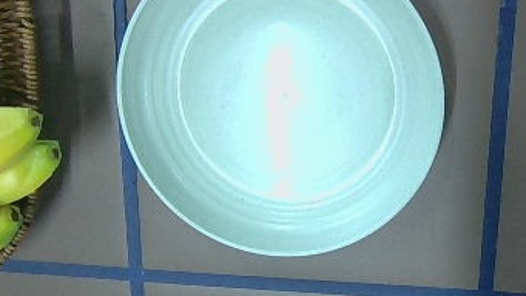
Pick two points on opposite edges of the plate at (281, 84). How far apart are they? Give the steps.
Physical span ≈ 19.6 cm
Edge pixels: (118, 93), (443, 93)
Span in pixels = 443 − 118 = 325 px
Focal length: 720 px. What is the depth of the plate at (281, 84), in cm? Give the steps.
Distance = focal length × physical span ÷ span in pixels = 720 × 19.6 ÷ 325 = 43.4 cm
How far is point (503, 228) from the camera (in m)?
0.46
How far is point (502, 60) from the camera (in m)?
0.44
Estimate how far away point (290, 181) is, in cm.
46.0
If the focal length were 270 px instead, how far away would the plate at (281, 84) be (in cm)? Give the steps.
Distance = focal length × physical span ÷ span in pixels = 270 × 19.6 ÷ 325 = 16.3 cm
